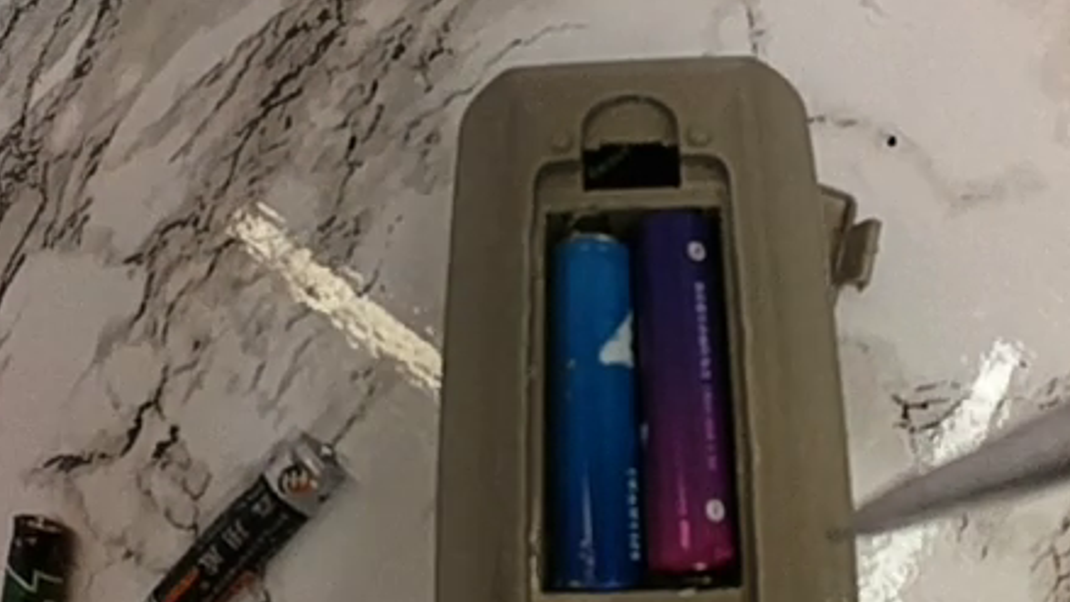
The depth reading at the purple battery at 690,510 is 87 millimeters.
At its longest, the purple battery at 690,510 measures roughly 43 millimeters.
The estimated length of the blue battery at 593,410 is 41 millimeters.
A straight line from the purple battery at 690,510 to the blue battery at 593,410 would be 16 millimeters long.
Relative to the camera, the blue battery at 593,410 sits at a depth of 91 millimeters.
